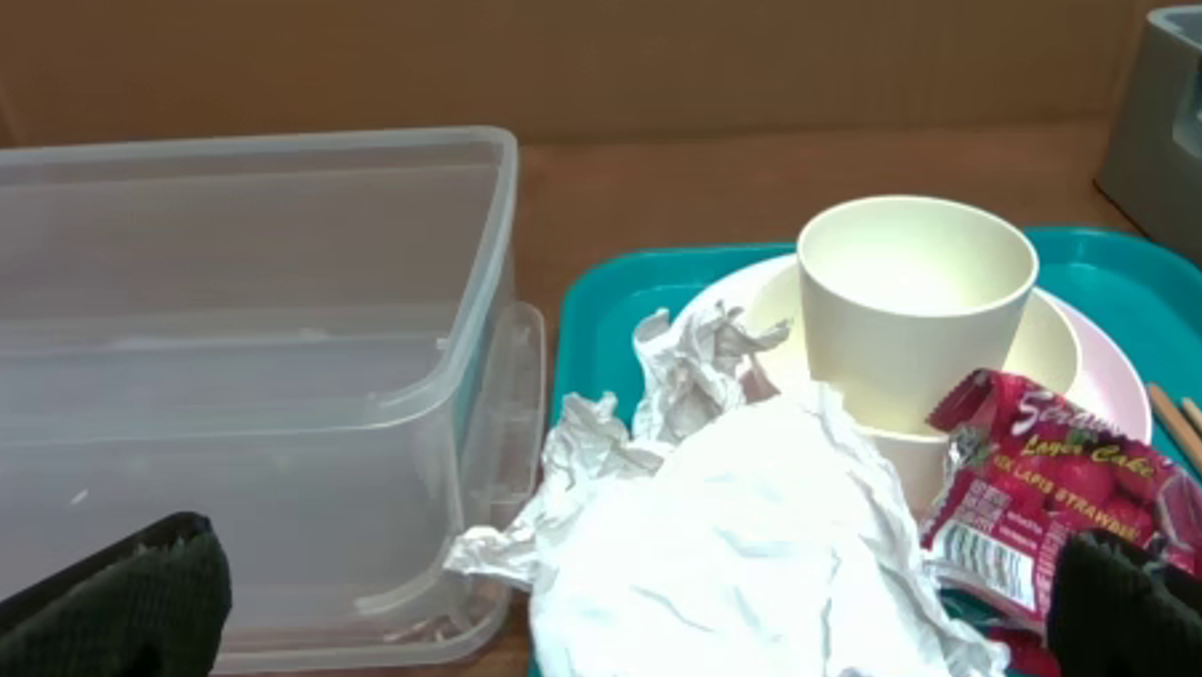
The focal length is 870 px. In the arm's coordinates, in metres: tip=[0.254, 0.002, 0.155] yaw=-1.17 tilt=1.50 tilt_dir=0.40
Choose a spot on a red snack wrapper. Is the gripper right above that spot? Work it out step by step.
Red snack wrapper: at (1040, 494)
Going straight down, the gripper lands: below the image
Error right in the image ≈ 0.116 m
Error up in the image ≈ 0.123 m
Image right, in the arm's axes = (cos(yaw), sin(yaw)) = (cos(-1.17), sin(-1.17)) = (0.390, -0.921)
Image up, in the arm's axes = (-sin(yaw), cos(yaw)) = (0.921, 0.390)
Move = error right · image right + error up · image up = 0.116 · (0.390, -0.921) + 0.123 · (0.921, 0.390) = (0.159, -0.059) m
New position = tip + move = (0.254, 0.002) + (0.159, -0.059) = (0.413, -0.057) m
Distance to move = √(0.159² + (-0.059)²) = 0.170 m
Lined up (within 0.02 m)? 0.170 ≥ 0.02, so no
